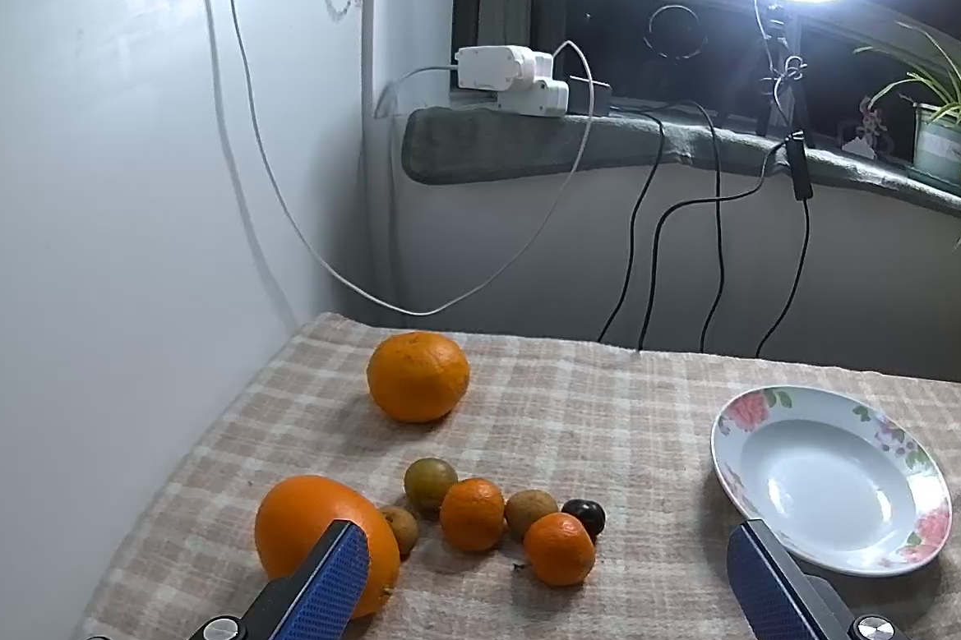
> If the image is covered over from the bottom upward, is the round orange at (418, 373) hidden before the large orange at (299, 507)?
no
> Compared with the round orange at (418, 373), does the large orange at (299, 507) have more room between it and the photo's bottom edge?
no
